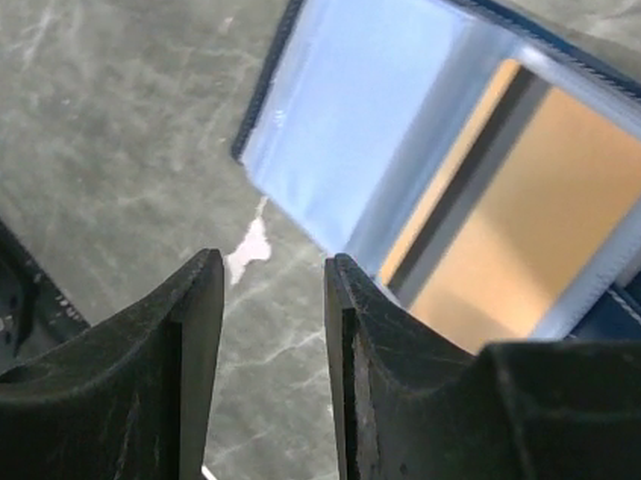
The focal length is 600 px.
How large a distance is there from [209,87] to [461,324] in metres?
0.147

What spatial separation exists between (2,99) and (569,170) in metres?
0.352

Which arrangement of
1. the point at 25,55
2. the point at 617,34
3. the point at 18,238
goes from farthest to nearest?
the point at 18,238 > the point at 25,55 > the point at 617,34

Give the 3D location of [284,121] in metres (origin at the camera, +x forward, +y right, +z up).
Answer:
(0.221, -0.014, 0.045)

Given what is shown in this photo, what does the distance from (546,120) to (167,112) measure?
17.8 centimetres

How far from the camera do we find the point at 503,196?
0.561ft

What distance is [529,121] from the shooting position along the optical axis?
16.3cm

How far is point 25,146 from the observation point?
0.363 meters

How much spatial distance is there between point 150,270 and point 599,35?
0.233 meters

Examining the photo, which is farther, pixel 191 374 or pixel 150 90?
pixel 150 90

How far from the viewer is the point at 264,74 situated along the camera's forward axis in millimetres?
230

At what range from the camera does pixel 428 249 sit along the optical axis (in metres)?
0.193

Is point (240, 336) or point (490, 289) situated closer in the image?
point (490, 289)

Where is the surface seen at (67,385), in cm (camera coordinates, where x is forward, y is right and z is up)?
(6.7, -2.8, -1.6)

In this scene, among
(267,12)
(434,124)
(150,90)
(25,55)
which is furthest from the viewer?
(25,55)

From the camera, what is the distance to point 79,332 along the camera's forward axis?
366 mm

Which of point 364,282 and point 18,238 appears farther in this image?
point 18,238

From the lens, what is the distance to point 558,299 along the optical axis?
6.32 inches

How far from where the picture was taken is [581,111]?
15.3 centimetres

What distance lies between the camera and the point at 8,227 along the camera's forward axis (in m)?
0.400

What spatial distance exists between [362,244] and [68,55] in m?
0.211

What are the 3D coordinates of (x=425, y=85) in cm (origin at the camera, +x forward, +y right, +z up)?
(18.2, 3.2, 4.8)

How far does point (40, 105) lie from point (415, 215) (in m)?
0.256
